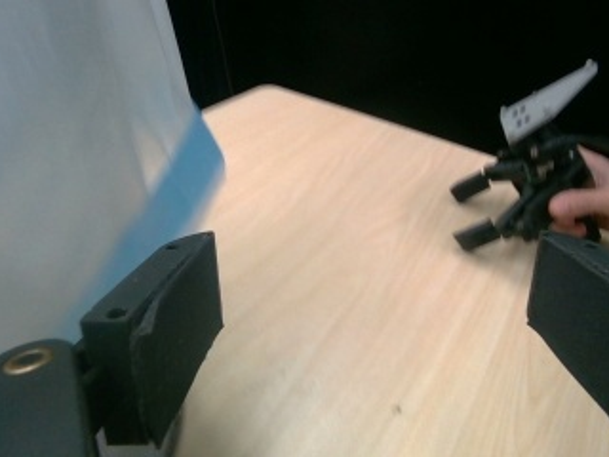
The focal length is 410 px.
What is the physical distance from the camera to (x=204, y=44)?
4.892 ft

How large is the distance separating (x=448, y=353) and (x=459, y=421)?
0.054 meters

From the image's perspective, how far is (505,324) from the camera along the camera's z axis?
335 millimetres

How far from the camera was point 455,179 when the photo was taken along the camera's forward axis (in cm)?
50.3

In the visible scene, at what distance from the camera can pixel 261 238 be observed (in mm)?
418

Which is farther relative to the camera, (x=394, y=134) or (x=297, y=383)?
(x=394, y=134)

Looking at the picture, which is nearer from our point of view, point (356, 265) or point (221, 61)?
point (356, 265)

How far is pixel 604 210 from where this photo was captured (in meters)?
0.336

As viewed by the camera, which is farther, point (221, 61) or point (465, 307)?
point (221, 61)

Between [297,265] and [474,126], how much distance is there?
3.072 feet

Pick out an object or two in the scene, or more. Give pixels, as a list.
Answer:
- white liner (37, 162)

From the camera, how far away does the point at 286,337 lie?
328 millimetres

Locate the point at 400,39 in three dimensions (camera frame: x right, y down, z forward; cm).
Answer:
(27.6, -54.3, 116.5)

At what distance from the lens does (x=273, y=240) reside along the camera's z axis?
41.5 centimetres

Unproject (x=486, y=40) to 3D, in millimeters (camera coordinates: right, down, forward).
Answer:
(455, -470, 999)

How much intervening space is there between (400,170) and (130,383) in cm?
48.7

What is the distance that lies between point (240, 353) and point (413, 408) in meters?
0.133

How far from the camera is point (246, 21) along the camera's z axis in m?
1.485
